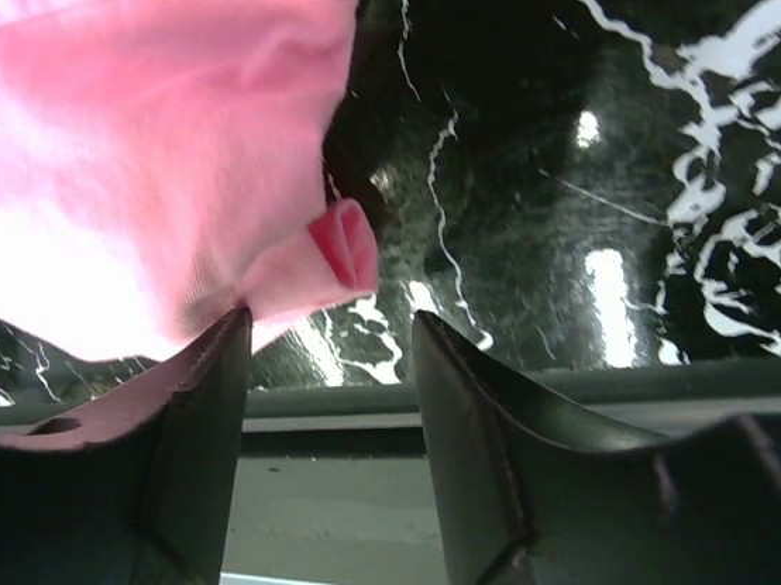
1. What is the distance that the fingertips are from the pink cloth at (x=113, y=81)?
8.0 centimeters.
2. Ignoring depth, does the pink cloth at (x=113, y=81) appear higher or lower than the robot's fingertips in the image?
Higher.
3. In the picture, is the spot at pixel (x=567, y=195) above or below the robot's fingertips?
Above.
